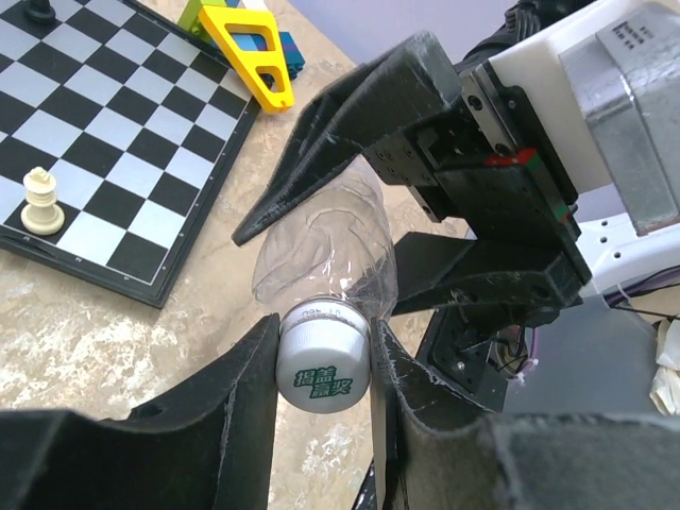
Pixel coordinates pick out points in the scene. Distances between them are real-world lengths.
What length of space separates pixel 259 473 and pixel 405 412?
0.184 ft

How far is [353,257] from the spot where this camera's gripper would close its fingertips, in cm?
3.0

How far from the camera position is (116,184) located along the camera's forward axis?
0.346 m

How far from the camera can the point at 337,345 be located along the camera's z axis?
0.404ft

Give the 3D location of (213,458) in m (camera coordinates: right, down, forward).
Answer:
(-0.023, 0.034, 0.069)

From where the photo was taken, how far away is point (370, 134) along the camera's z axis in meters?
0.148

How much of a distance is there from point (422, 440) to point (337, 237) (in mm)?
120

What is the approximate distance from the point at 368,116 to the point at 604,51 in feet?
0.230

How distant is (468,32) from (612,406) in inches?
22.49

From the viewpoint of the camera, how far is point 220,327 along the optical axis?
0.359m

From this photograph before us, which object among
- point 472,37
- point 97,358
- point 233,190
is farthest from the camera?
point 472,37

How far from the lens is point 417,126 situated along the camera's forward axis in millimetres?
173

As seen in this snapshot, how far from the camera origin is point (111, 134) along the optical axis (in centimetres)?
36.3

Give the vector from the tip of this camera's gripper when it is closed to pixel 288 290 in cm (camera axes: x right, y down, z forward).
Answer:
(-1.3, -1.3, 0.3)

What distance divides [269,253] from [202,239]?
0.788 ft

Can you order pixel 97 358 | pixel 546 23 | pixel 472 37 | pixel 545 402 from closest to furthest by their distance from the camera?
pixel 546 23 < pixel 97 358 < pixel 545 402 < pixel 472 37

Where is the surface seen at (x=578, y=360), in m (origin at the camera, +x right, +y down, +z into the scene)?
(0.334, 0.148, 0.592)

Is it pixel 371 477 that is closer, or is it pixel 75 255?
pixel 75 255

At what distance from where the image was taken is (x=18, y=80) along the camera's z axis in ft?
1.123

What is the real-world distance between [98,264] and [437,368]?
1.124 feet

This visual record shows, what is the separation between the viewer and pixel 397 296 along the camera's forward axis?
7.83 inches

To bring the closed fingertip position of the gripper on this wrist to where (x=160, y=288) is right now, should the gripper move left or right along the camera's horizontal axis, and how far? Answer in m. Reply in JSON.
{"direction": "left", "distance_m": 0.139}

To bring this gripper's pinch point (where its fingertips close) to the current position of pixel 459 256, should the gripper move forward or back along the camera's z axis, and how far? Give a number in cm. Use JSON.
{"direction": "forward", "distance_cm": 4.2}

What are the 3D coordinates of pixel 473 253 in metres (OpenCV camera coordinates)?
(0.057, -0.002, 0.185)

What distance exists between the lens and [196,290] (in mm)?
363

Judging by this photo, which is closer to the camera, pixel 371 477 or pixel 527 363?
pixel 371 477

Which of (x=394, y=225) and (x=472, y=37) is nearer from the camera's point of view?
(x=394, y=225)
